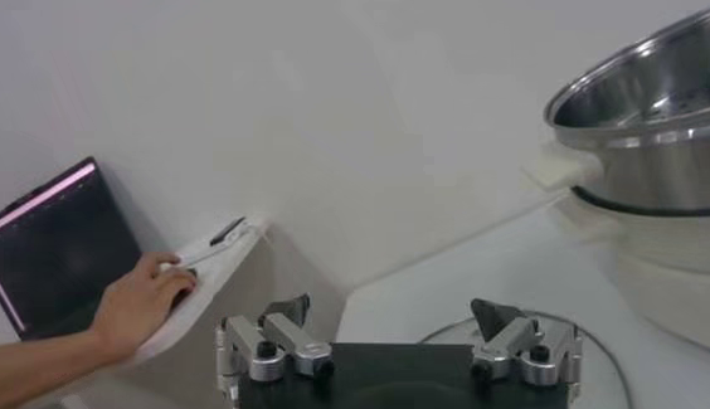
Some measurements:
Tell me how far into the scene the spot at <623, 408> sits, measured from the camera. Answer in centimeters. 33.1 cm
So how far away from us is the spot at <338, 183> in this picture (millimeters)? 736 mm
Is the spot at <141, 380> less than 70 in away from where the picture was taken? yes
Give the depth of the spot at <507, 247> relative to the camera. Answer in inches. 25.1 in
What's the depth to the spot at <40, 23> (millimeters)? 737 mm
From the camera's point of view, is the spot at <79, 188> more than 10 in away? yes
